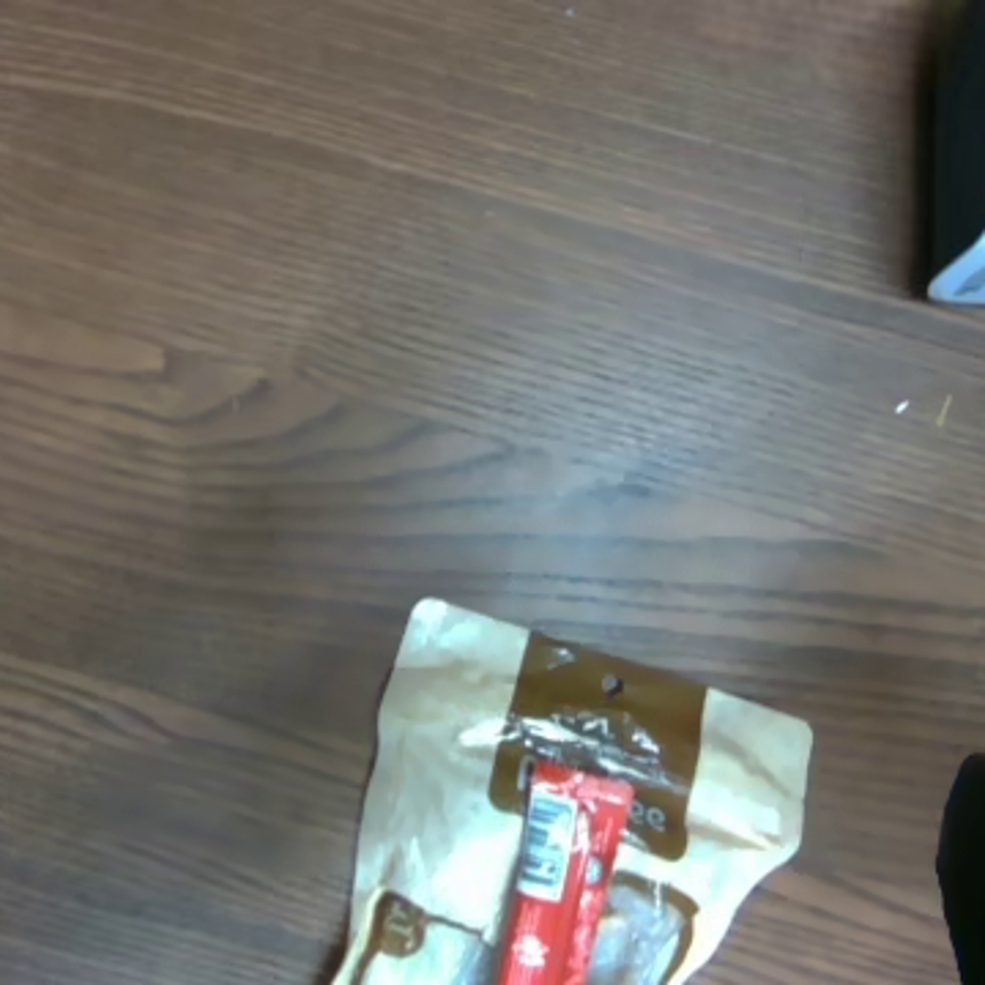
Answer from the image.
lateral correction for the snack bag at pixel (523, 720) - right
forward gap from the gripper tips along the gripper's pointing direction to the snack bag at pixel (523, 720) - 17.5 cm
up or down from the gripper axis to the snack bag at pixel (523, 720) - down
